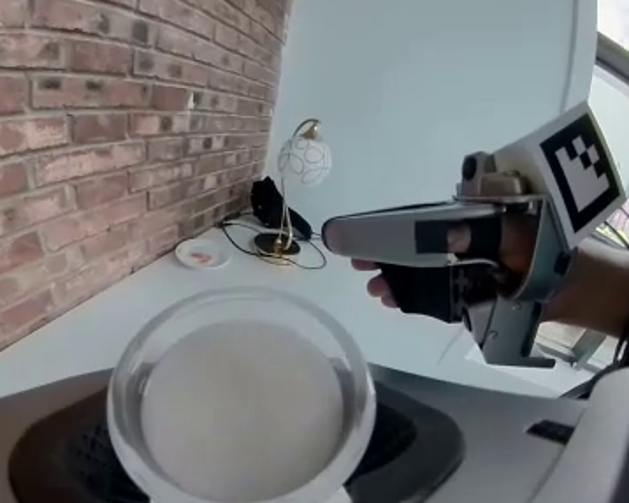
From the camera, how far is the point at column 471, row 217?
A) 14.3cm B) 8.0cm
A

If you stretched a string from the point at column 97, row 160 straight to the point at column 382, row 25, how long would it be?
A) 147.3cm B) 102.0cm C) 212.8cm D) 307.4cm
B

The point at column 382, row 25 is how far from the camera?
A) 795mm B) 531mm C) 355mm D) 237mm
A

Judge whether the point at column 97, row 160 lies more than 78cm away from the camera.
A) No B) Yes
A

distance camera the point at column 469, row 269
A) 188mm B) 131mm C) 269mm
A

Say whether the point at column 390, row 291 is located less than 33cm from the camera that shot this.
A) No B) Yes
B

